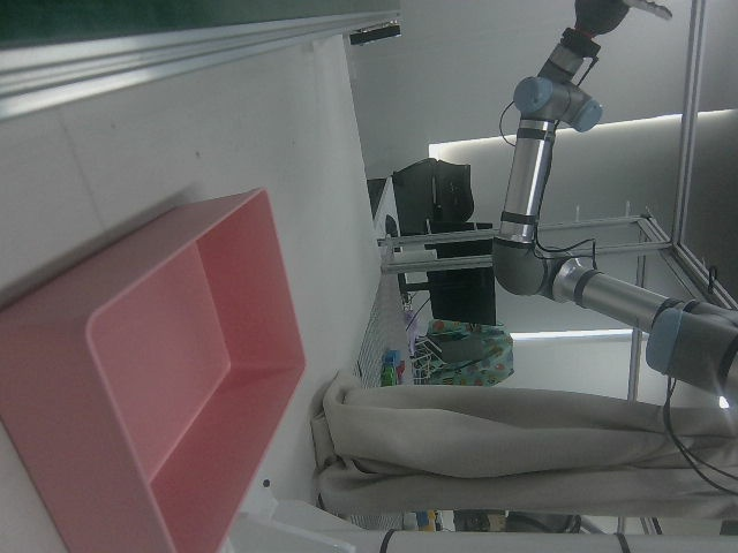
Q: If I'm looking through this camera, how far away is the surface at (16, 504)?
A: Estimated at 36.6 cm.
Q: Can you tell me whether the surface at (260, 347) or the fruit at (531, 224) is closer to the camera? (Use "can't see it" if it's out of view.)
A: can't see it
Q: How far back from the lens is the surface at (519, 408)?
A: Depth: 100.3 cm.
